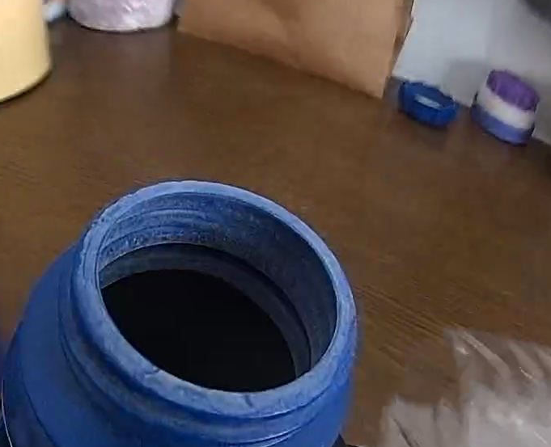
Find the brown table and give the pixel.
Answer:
(240,174)

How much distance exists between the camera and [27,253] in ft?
0.711

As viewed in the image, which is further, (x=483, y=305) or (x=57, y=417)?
(x=483, y=305)

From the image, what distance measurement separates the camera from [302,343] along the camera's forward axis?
0.319ft

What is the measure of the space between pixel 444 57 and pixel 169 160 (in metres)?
0.305

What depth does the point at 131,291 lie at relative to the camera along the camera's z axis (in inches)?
3.83

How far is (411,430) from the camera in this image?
173mm

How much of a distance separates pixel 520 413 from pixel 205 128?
0.846 ft

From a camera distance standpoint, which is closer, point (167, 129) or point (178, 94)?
point (167, 129)

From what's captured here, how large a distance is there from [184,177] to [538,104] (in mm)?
361

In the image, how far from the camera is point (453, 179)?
345 millimetres

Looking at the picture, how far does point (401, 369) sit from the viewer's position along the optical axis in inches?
8.34

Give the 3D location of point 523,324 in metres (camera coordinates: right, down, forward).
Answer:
(0.142, 0.051, 0.251)

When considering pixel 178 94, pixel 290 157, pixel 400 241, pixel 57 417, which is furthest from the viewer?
pixel 178 94

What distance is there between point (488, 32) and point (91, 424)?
0.470 meters

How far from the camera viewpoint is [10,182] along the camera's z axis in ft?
0.829

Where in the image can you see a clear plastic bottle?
[523, 424]

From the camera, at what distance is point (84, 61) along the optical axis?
15.02 inches

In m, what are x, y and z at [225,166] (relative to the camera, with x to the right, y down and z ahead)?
(-0.030, -0.034, 0.298)
